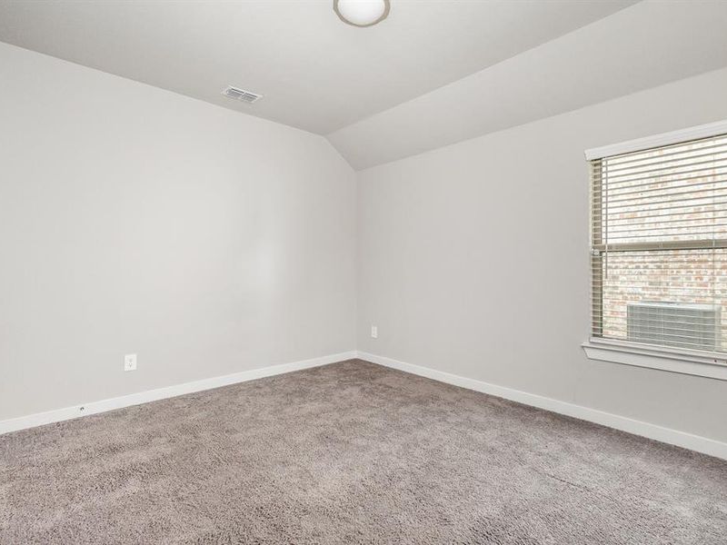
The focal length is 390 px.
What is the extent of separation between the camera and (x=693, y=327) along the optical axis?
236 centimetres

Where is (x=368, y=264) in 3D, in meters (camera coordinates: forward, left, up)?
(4.69, -0.06, 0.09)

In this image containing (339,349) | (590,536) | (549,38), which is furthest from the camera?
(339,349)

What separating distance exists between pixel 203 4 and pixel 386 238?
8.97 feet

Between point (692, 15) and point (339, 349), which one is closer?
point (692, 15)

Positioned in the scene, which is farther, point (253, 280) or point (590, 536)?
point (253, 280)

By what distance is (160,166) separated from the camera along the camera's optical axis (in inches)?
132

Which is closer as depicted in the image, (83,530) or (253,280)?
(83,530)

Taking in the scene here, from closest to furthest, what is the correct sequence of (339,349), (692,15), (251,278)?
(692,15)
(251,278)
(339,349)

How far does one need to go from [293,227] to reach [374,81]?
5.76 feet

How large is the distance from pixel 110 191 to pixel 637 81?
12.5ft

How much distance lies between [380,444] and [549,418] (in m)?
1.31

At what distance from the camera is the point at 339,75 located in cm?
303

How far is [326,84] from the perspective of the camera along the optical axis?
3.19 m

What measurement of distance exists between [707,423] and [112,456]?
351 cm

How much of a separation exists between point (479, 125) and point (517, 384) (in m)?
2.22

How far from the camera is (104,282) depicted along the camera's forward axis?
3.09 meters

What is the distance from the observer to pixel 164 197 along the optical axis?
338 centimetres

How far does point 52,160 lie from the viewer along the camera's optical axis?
2870 mm

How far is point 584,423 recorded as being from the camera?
2.73 metres

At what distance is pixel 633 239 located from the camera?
261 cm

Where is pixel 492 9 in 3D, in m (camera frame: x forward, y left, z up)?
(2.19, -0.73, 1.48)

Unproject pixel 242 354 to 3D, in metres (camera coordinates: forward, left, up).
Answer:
(3.85, 1.17, -0.79)
